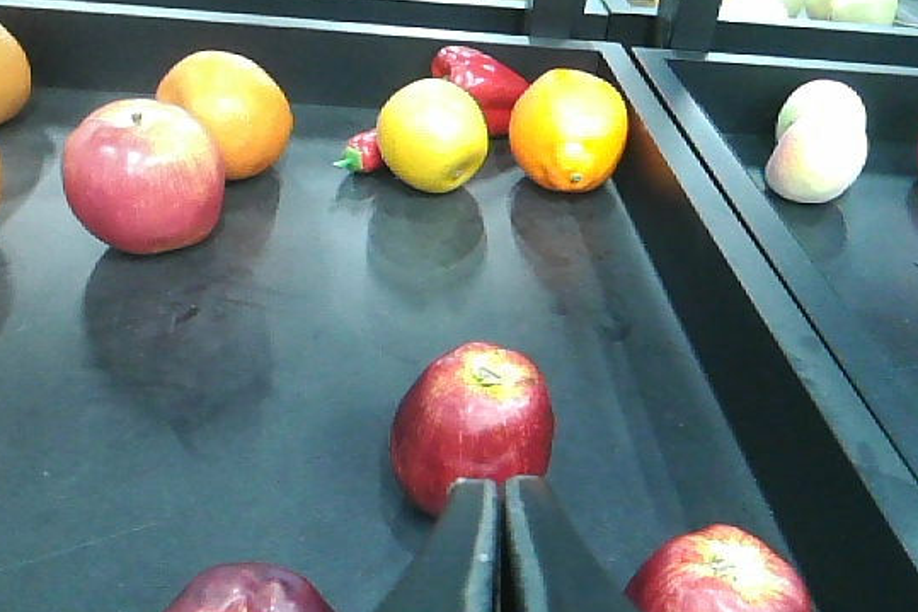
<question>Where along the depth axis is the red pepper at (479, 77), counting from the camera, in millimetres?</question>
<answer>~721 millimetres</answer>
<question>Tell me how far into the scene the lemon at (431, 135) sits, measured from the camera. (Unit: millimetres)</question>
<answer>~616 millimetres</answer>
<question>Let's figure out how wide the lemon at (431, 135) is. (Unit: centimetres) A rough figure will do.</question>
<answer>~8 centimetres</answer>
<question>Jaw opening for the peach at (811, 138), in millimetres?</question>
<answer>~69 millimetres</answer>
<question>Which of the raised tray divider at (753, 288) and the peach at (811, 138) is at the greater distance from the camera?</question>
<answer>the peach</answer>
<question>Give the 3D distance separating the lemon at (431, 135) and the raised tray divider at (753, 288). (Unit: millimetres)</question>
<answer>~267 millimetres</answer>
